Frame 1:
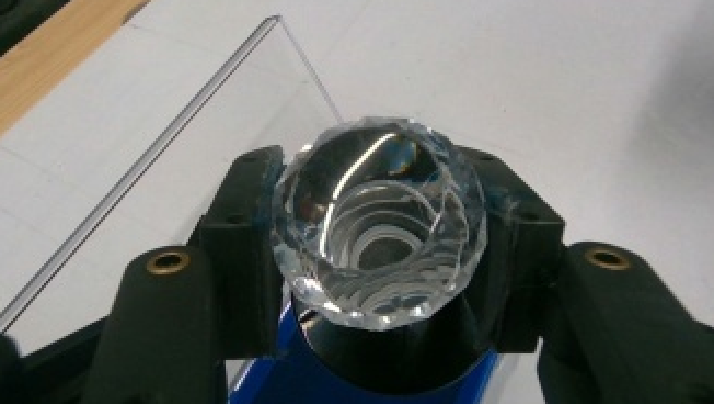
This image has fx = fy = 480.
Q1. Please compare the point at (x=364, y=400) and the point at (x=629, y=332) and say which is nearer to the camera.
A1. the point at (x=629, y=332)

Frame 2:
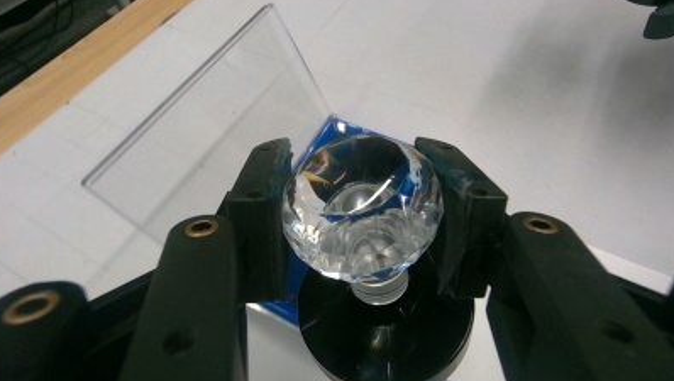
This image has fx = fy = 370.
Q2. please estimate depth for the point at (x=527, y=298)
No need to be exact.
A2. 7 cm

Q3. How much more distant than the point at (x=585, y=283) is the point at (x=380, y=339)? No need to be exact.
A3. 4 cm

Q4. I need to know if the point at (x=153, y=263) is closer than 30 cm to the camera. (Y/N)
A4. Y

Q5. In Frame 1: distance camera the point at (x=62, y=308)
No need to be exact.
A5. 22 cm

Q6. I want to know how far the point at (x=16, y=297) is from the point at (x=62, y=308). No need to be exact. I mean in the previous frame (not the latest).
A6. 2 cm

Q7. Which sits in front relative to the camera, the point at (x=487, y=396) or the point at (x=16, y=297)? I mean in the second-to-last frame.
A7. the point at (x=487, y=396)

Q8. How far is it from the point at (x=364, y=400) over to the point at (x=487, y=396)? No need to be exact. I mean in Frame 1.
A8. 5 cm

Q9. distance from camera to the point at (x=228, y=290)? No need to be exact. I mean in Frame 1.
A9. 8 cm

